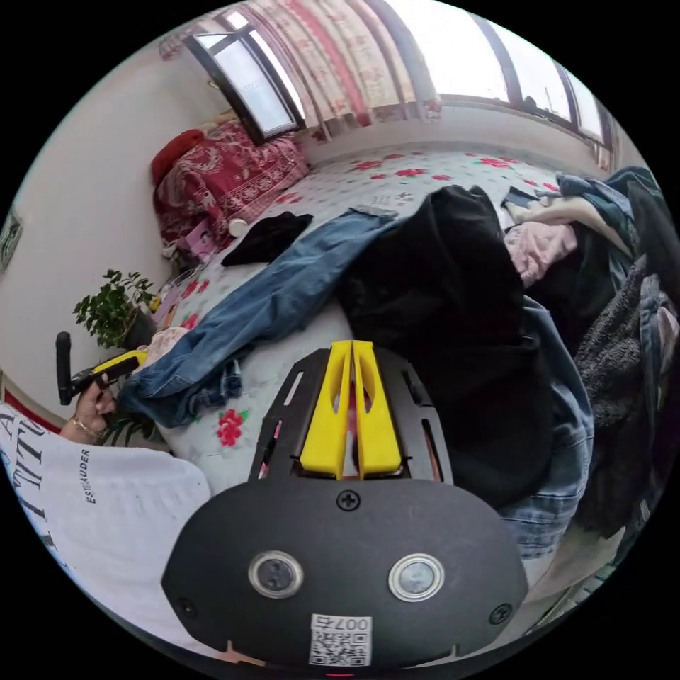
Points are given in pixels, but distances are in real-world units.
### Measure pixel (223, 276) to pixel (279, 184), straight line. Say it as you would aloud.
thirty-six inches

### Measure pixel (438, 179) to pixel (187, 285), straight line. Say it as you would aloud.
fifty-four inches

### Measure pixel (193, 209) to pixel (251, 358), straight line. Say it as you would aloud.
forty-two inches

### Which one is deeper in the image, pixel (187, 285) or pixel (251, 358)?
pixel (187, 285)

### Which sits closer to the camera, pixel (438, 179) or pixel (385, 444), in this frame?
pixel (385, 444)

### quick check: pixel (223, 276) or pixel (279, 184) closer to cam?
pixel (223, 276)

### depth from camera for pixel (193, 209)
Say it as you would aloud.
thirty inches

